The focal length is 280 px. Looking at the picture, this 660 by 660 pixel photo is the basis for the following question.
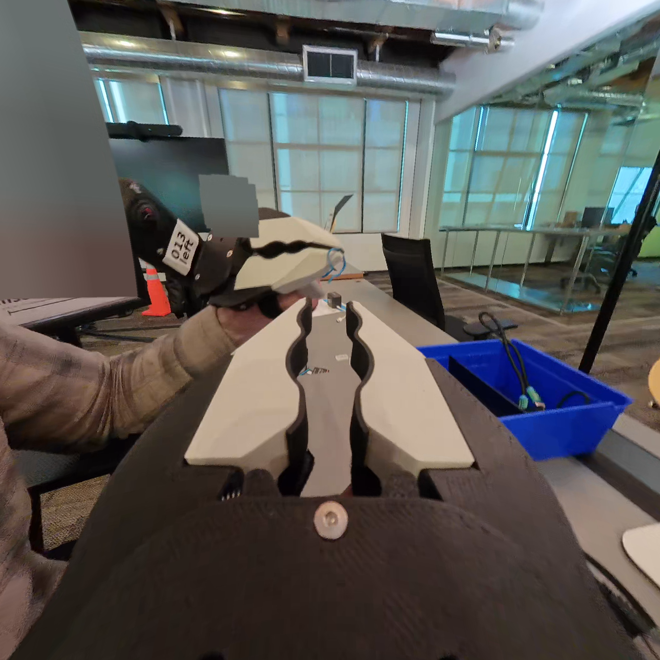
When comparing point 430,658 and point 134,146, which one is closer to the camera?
point 430,658

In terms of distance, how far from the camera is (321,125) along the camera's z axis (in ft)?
14.632

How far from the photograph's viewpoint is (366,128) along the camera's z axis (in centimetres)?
459.9

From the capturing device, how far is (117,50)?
3.113m

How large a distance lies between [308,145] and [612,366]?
4792mm

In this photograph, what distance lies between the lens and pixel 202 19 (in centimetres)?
338.5

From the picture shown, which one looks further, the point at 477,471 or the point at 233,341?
the point at 233,341

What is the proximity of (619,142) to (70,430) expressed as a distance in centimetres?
710.0

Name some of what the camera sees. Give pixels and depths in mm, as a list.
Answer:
- blue bin (557, 425): 366 mm

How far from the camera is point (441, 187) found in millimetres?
4828

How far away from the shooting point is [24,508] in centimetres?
26.0

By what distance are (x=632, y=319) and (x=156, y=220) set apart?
434.1 cm

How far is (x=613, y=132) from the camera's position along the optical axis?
447.1 centimetres

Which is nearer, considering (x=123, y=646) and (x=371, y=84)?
(x=123, y=646)

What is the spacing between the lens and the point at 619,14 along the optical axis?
211.2cm

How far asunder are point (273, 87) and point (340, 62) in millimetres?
1233

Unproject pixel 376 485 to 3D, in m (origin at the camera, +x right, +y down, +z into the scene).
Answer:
(0.062, 0.206, 0.368)

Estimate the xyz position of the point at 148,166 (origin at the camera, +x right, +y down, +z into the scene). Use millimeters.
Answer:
(-1916, -1727, 2926)
